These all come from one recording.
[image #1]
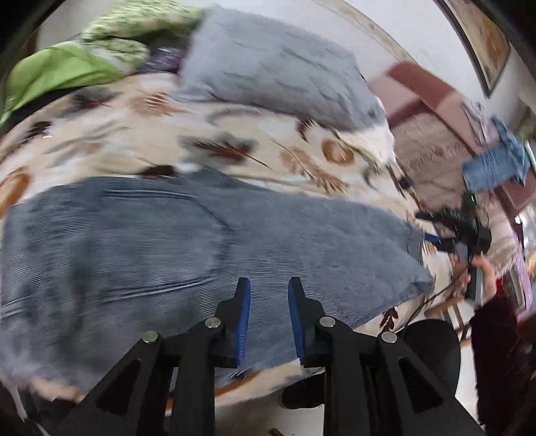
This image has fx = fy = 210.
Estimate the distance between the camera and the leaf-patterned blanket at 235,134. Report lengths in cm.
roughly 37.1 cm
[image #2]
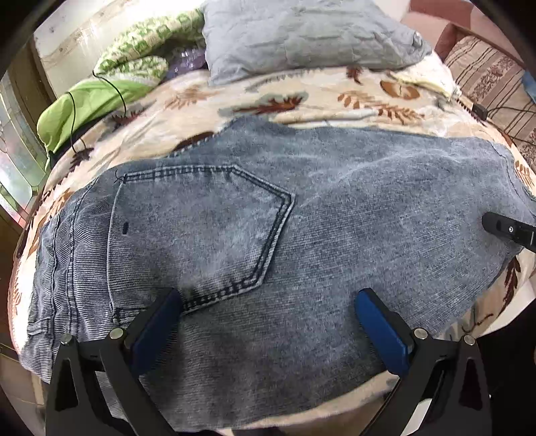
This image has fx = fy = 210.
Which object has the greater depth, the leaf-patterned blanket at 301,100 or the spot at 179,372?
the leaf-patterned blanket at 301,100
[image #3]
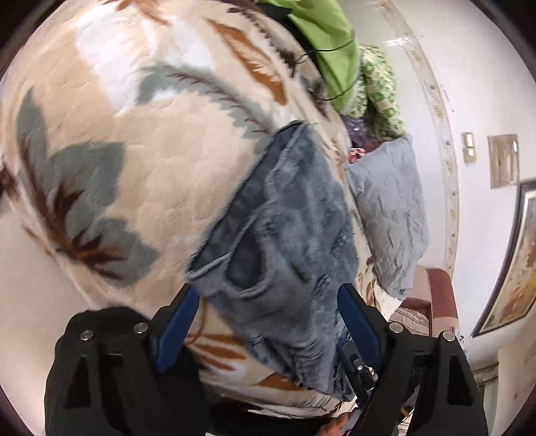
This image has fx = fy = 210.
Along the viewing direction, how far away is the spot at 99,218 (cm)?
roughly 8.2 cm
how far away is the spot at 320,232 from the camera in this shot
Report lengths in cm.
roughly 16.0 cm
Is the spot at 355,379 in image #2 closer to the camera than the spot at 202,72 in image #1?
yes
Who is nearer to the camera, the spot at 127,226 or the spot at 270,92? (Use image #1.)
the spot at 127,226
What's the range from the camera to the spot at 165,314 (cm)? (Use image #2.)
roughly 8.3 cm
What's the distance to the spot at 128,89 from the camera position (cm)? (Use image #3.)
roughly 7.8 cm
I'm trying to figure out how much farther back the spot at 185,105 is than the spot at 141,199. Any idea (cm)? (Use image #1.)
roughly 20.6 cm
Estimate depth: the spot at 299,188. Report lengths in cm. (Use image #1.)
roughly 34.0 cm
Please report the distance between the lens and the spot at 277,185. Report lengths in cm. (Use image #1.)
roughly 32.1 cm
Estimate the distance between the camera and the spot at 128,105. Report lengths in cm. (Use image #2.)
roughly 37.7 cm
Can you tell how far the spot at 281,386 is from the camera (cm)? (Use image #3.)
roughly 19.2 cm
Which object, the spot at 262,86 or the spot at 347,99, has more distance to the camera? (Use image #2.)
the spot at 262,86
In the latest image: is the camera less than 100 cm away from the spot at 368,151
yes
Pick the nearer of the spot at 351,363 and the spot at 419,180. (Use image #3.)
the spot at 351,363
